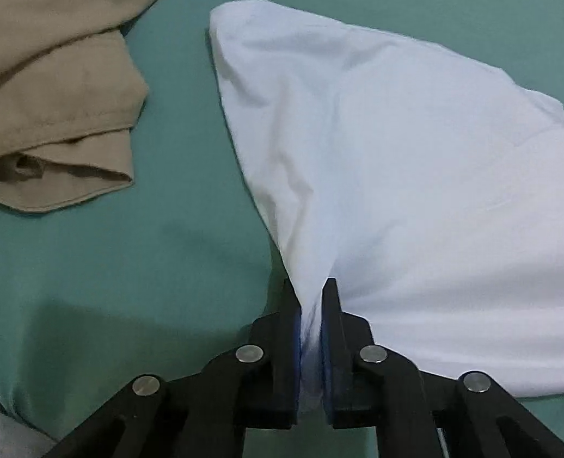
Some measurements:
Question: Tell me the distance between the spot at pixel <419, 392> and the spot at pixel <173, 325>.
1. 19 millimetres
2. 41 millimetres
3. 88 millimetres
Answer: 3. 88 millimetres

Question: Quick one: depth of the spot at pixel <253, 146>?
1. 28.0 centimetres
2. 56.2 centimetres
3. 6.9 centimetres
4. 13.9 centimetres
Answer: 4. 13.9 centimetres

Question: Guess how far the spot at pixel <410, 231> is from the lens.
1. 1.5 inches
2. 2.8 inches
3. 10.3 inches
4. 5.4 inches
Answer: 4. 5.4 inches

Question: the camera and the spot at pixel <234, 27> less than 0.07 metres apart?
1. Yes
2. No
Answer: 2. No

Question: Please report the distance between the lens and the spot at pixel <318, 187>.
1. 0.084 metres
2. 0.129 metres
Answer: 2. 0.129 metres

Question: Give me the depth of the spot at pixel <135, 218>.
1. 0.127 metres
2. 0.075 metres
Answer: 1. 0.127 metres

